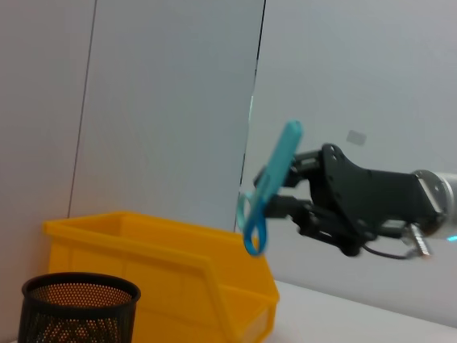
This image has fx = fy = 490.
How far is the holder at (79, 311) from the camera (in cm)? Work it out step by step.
Real span ≈ 7.5 cm
Edges: (22, 307), (135, 307)
Span in pixels = 135 − 22 = 113 px
Distance = focal length × real span ÷ span in pixels = 490 × 7.5 ÷ 113 = 32.5 cm
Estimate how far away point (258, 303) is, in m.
0.541
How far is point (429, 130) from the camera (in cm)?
78.0
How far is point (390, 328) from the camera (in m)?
0.691
